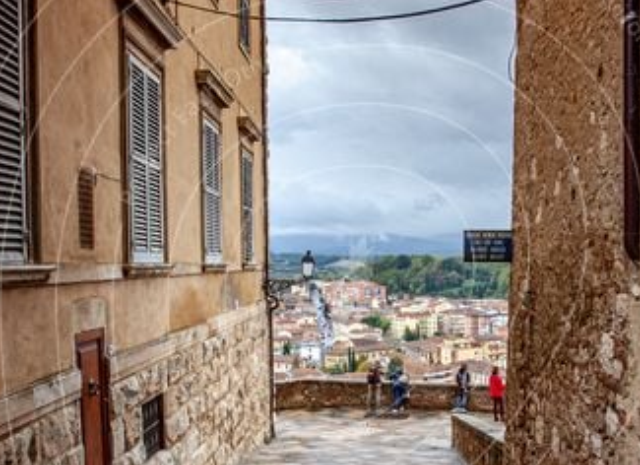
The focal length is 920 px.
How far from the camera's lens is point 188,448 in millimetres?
9803

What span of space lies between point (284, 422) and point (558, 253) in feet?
41.6

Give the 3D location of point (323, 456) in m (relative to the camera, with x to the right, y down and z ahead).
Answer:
(0.06, 3.40, 13.69)

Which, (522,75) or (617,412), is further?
(522,75)

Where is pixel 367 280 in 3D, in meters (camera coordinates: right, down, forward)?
(1.79, 1.87, 34.62)

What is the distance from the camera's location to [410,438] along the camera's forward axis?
53.7ft

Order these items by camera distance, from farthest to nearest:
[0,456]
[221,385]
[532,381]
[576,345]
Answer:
[221,385]
[532,381]
[576,345]
[0,456]

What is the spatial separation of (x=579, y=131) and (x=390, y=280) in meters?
24.8

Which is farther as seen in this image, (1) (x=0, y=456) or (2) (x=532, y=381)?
(2) (x=532, y=381)

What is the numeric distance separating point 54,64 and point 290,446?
32.3 ft

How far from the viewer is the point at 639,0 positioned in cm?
557

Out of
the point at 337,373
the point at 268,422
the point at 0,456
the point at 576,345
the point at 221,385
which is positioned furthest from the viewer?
the point at 337,373

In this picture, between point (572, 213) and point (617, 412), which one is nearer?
point (617, 412)

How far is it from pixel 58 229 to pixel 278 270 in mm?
12359

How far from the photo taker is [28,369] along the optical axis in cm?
571

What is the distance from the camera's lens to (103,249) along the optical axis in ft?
23.8

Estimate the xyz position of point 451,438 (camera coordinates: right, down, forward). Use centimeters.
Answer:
(228, 356, 1555)

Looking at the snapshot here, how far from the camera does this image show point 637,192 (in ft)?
17.7

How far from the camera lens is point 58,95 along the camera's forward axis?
6473 mm

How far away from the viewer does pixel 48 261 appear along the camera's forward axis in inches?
240

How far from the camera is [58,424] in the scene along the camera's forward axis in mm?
6170

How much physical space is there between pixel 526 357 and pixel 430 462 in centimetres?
477

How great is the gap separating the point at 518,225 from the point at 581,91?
2.72m
